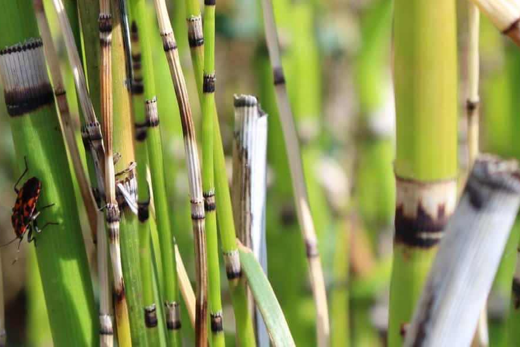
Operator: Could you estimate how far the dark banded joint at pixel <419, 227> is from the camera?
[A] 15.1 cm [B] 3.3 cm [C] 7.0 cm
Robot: A
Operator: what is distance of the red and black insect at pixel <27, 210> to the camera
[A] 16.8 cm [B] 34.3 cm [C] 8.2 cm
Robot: A
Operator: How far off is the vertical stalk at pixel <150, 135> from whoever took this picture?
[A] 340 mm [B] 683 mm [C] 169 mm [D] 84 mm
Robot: C
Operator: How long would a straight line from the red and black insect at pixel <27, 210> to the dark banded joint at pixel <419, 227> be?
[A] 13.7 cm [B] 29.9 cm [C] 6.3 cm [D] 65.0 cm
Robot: C
